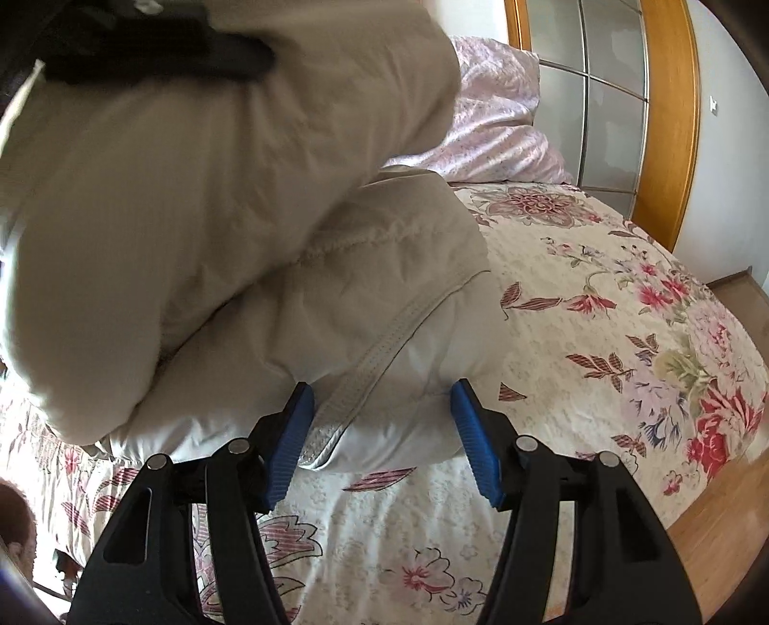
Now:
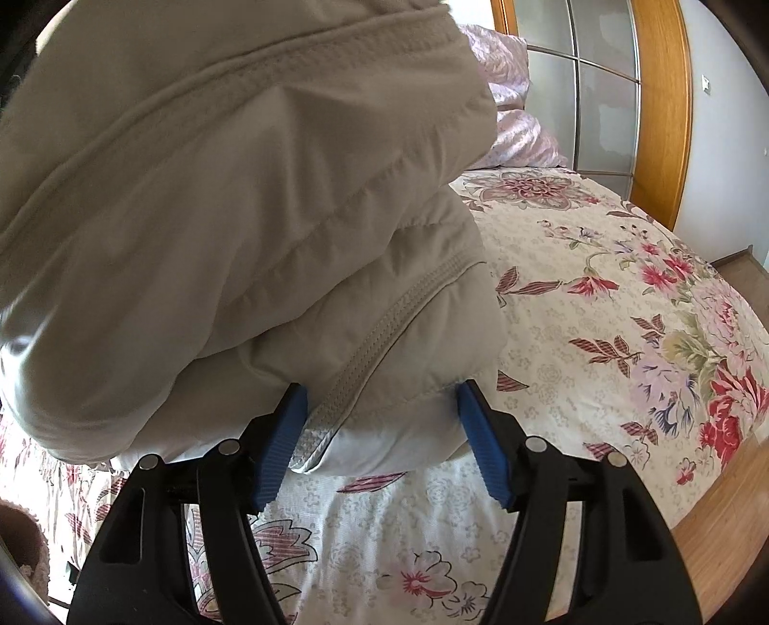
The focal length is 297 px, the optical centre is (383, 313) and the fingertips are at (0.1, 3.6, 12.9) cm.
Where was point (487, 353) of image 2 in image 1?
[490, 358]
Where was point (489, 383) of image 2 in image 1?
[491, 392]
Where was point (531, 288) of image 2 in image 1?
[533, 303]
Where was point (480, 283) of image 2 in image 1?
[485, 290]
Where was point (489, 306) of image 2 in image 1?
[493, 313]
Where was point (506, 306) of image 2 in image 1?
[508, 321]
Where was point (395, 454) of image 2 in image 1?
[401, 452]
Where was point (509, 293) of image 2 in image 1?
[511, 308]
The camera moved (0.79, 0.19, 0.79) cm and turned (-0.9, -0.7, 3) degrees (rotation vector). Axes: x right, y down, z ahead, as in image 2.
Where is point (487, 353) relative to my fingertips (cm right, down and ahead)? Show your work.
Same point in image 1: (490, 358)
Lens distortion: too large to triangulate
Depth by eye ≈ 11.8 cm
Right of the camera ≈ 4.4 cm
Down from the camera ≈ 1.7 cm
Offset = (right, down, depth) - fingertips = (4.4, 1.7, 11.8) - (0.1, 3.6, 12.9) = (4.3, -1.9, -1.1) cm
If I closed now, would that point be between the fingertips? no
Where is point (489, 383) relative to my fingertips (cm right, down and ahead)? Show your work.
Same point in image 1: (491, 392)
Lens distortion: too large to triangulate
Depth by eye ≈ 11.8 cm
Right of the camera ≈ 4.5 cm
Down from the camera ≈ 3.0 cm
Offset = (right, down, depth) - fingertips = (4.5, 3.0, 11.8) - (0.1, 3.6, 12.9) = (4.4, -0.6, -1.1) cm
If I closed now, would that point be between the fingertips? maybe
